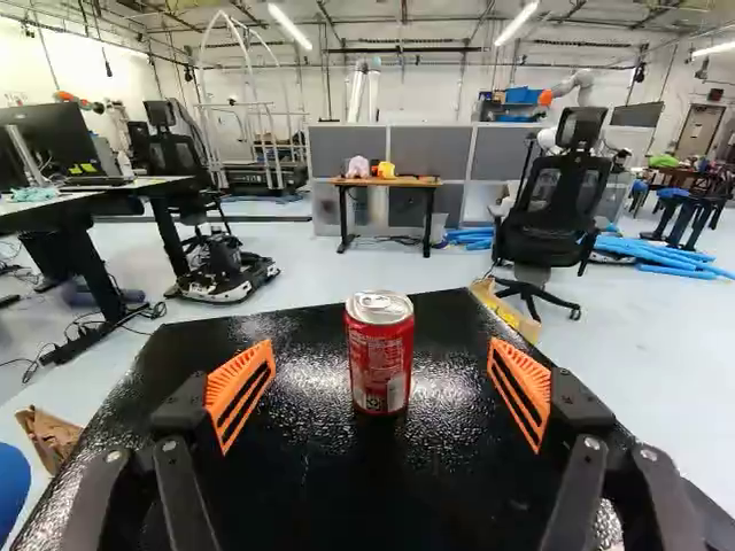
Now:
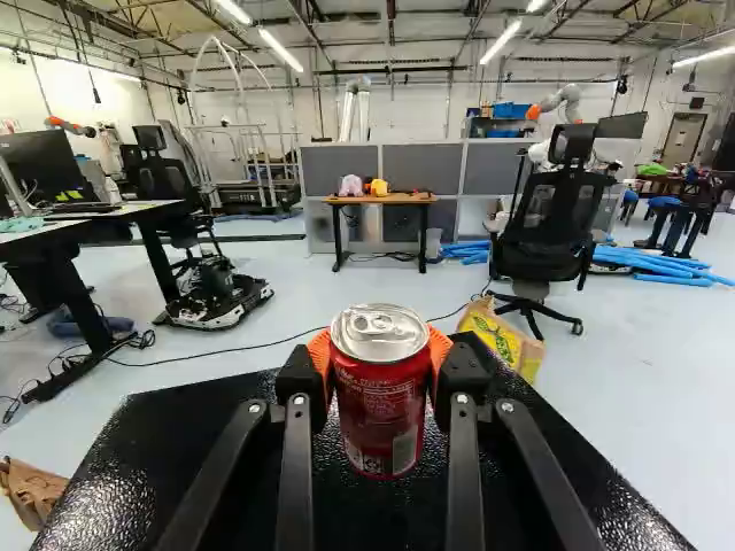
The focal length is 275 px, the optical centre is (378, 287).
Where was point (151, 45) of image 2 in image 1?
[158, 19]
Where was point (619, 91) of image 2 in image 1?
[636, 79]
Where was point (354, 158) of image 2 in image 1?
[361, 140]
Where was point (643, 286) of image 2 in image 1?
[645, 276]
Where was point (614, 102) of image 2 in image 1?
[631, 91]
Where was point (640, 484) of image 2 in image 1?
hidden
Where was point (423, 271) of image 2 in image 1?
[426, 255]
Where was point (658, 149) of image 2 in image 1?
[673, 142]
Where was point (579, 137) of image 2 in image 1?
[586, 120]
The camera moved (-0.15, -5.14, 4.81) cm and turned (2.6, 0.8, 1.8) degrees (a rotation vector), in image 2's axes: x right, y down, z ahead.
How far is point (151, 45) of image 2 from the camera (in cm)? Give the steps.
In image 1: (158, 19)
Lens distortion: too large to triangulate
Depth ≈ 576.4 cm
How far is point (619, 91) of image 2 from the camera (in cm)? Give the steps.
In image 1: (636, 79)
Lens distortion: too large to triangulate
Depth ≈ 605.9 cm
